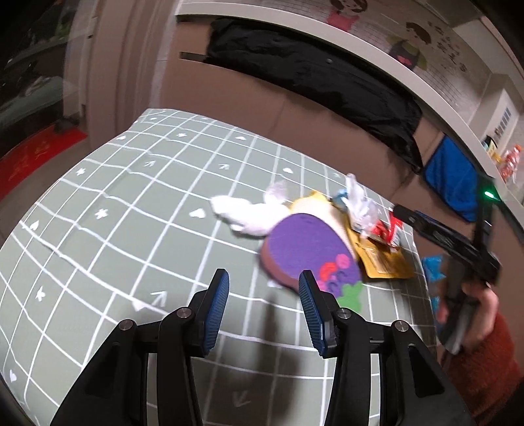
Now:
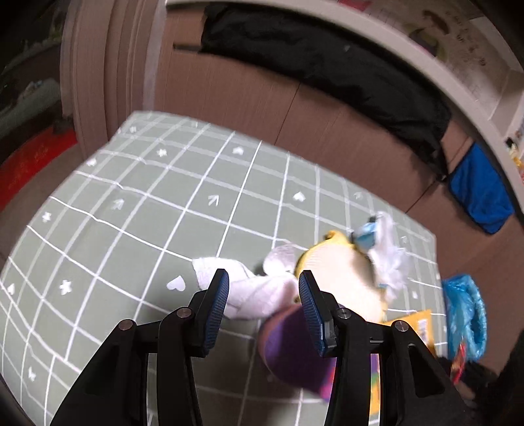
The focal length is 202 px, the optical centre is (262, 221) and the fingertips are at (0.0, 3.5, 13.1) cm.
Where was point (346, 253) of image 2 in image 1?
[326, 206]
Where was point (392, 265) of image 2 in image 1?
[362, 209]
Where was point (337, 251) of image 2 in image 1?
[318, 203]
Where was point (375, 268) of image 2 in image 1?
[349, 212]
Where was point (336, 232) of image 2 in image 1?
[317, 191]
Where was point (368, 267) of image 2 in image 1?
[343, 217]
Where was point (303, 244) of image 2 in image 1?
[291, 199]
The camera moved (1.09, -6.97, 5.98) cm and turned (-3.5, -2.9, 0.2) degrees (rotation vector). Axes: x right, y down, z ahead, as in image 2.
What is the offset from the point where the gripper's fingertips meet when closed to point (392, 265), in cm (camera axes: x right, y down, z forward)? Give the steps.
Same point in image 1: (362, 209)
Lens distortion: too large to triangulate
Depth ≈ 16.1 cm
Right of the camera ≈ 12.5 cm
Down from the camera ≈ 4.2 cm
From the fingertips = (right, down, depth) - fingertips = (12.5, 4.2, 16.1) - (0.0, 3.5, 13.1) = (12.5, 0.7, 3.0) cm
Is that point where the fingertips would close? no
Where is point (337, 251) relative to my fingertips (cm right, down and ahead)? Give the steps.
Same point in image 1: (318, 203)
Lens distortion: small
Without the rotation = (318, 203) rotated by (3.5, 2.9, -0.2) degrees = (330, 190)
Parallax in y = 190 - 251 = -61 px
Pixels from centre = 190 - 221 = -31 px
Depth = (focal length × move down - pixels from centre × move ahead) / parallax = (202 × (-6.97) - (-31) × 5.98) / (-61) = (-1407.94 - (-185.38)) / (-61) = -1222.56 / (-61) = 20.0 cm
Right of the camera ≈ 7.9 cm
Down from the camera ≈ 3.1 cm
From the fingertips = (right, down, depth) - fingertips = (7.9, 3.1, 20.0) - (0.0, 3.5, 13.1) = (7.9, -0.4, 6.9) cm
Is that point where the fingertips would close? no
